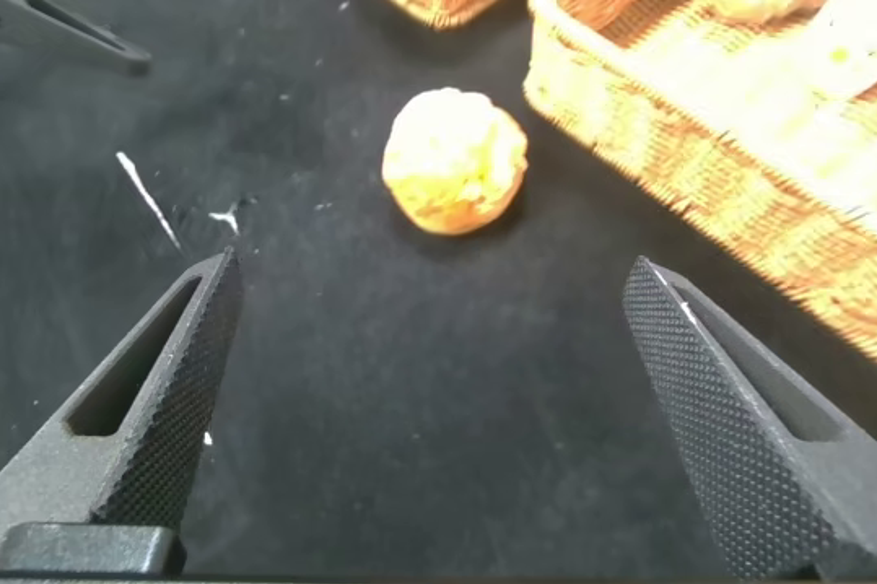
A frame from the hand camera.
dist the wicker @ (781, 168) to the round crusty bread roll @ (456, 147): 14 centimeters
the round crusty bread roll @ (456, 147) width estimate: 8 centimeters
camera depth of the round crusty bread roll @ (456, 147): 27 centimeters
